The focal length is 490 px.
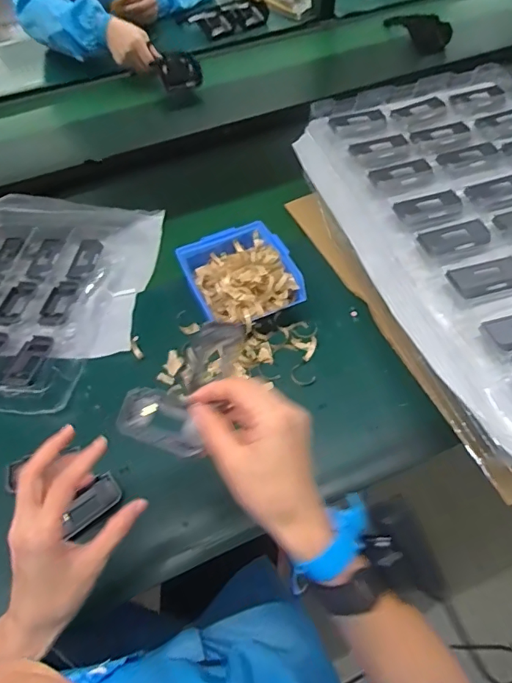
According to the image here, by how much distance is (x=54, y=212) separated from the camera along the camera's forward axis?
75.8 centimetres

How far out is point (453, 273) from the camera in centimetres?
49.6

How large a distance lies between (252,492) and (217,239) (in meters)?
0.379

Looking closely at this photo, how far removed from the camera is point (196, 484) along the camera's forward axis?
0.512 m

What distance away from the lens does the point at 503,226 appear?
0.527m

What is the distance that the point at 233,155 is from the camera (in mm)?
898

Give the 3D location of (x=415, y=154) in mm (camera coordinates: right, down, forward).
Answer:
(200, -235, 611)

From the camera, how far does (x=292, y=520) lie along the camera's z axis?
1.094ft

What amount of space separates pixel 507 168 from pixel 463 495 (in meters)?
0.896

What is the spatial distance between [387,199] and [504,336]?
0.216m

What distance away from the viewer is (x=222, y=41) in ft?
3.725

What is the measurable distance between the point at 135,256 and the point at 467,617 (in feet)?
3.342

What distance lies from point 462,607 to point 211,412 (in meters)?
1.001

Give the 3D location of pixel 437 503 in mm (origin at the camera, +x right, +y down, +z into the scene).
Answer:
(462, 411, 1239)

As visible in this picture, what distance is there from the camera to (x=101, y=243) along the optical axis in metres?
0.710

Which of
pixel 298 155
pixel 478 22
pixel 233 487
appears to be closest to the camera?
pixel 233 487

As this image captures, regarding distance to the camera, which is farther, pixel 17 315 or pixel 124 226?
pixel 124 226

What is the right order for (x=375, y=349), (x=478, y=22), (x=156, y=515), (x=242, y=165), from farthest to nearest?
1. (x=478, y=22)
2. (x=242, y=165)
3. (x=375, y=349)
4. (x=156, y=515)

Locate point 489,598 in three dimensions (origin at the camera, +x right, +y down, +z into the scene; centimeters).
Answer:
(51.6, 57.0, 107.8)

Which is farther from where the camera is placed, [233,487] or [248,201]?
[248,201]

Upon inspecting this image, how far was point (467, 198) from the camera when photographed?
55.6cm

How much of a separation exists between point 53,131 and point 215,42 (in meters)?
0.443
